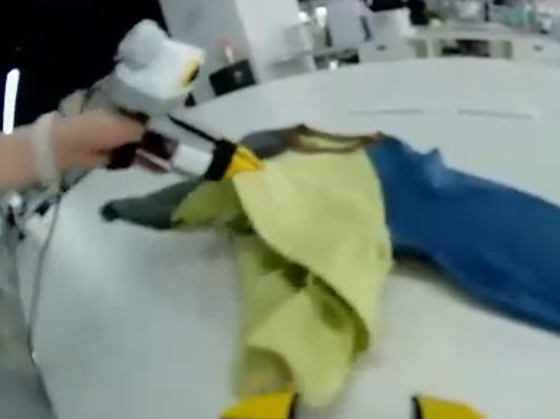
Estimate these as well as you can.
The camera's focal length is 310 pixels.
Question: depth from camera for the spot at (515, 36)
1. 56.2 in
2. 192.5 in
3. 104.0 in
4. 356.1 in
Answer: 1

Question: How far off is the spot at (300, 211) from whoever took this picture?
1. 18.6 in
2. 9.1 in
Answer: 2

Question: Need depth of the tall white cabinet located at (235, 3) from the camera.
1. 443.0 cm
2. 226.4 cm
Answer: 2

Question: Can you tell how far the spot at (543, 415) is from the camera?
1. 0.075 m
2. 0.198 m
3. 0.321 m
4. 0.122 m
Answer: 1

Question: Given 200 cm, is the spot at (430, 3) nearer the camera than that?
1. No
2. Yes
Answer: 1

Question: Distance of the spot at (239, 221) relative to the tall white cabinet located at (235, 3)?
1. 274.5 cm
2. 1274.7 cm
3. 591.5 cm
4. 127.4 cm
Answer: 1

